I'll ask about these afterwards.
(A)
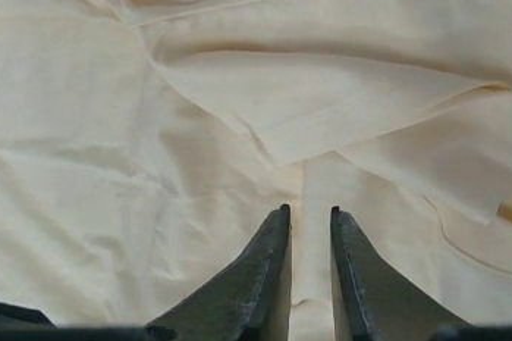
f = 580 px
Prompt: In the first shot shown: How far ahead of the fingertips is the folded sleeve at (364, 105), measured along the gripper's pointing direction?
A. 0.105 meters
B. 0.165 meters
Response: A

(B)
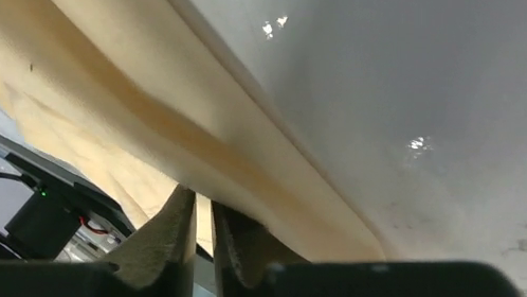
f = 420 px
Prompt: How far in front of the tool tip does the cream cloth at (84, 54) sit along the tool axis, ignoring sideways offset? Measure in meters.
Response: 0.012 meters

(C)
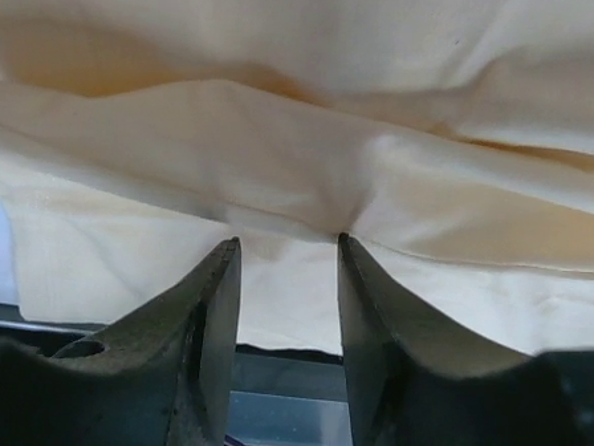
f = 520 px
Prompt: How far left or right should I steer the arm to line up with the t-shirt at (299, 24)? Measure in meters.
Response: right: 0.003 meters

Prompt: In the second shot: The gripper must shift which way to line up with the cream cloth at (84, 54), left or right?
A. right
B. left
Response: B

